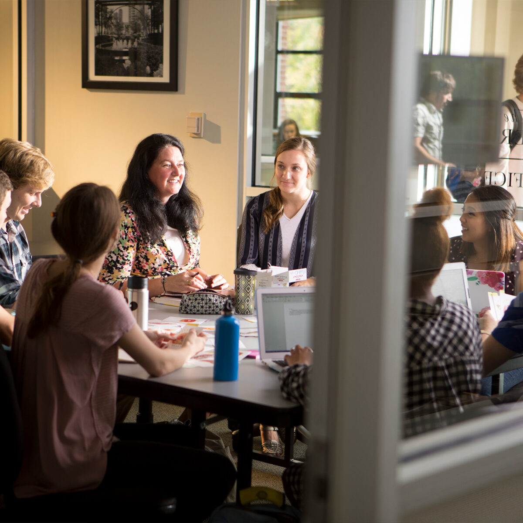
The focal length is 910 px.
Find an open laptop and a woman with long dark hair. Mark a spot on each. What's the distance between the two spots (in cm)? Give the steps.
Open laptop: pixel (283, 321), depth ≈ 286.9 cm
Woman with long dark hair: pixel (88, 374), depth ≈ 248.8 cm
Difference across the image ≈ 55.5 cm
Depth difference = 286.9 − 248.8 = 38.1 cm
Distance = √(difference across the image² + depth difference²) = √(55.5² + 38.1²) = 67.3 cm
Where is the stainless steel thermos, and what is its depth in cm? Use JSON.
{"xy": [138, 300], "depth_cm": 301.9}
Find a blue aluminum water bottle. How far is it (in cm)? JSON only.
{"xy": [226, 344], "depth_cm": 261.9}
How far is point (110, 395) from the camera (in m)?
2.54
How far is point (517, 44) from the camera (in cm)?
244.7
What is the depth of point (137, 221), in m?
3.90
